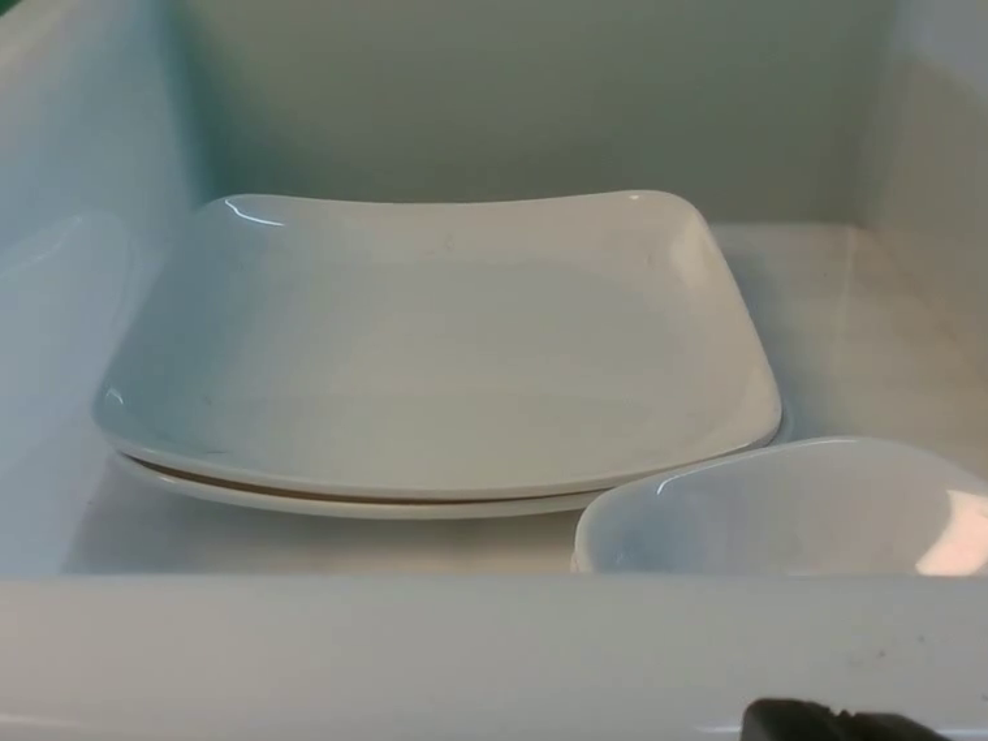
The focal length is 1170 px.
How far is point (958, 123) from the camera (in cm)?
48.4
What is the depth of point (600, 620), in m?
0.13
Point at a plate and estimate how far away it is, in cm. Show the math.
Pixel: (465, 353)
Endpoints: (118, 351), (760, 344)
Size in the image = √((760 - 118)² + (351 - 344)²) = 642 px
Physical size ≈ 24.0 cm
Depth = focal length × physical size / size in the image = 1170 × 24.0 / 642 = 43.7 cm
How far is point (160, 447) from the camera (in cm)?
40.2
